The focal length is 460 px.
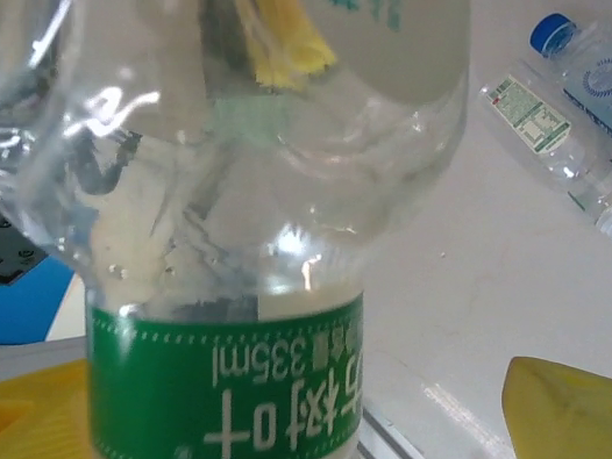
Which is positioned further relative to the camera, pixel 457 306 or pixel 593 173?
pixel 457 306

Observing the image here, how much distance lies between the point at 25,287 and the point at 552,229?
25.13 inches

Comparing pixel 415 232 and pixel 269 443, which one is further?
pixel 415 232

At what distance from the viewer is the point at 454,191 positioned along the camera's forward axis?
0.441 meters

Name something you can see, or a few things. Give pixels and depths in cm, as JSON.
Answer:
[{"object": "green label", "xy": [222, 400], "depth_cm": 6.2}]

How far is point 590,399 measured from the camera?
72 mm

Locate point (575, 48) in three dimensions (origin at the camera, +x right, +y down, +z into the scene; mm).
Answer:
(208, -140, 343)

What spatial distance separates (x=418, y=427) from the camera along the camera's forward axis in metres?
0.423

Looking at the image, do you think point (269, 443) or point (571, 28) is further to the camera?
point (571, 28)

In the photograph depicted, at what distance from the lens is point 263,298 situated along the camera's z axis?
63 millimetres

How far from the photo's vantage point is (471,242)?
1.379 ft

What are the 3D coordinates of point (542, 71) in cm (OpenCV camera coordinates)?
(21.4, -14.3, 40.2)

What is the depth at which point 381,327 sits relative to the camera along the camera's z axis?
468 millimetres

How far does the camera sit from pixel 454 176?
44.4 centimetres

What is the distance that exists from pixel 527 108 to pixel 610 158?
70mm

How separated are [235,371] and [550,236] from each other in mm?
380

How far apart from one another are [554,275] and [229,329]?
0.375 meters

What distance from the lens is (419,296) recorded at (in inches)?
17.56
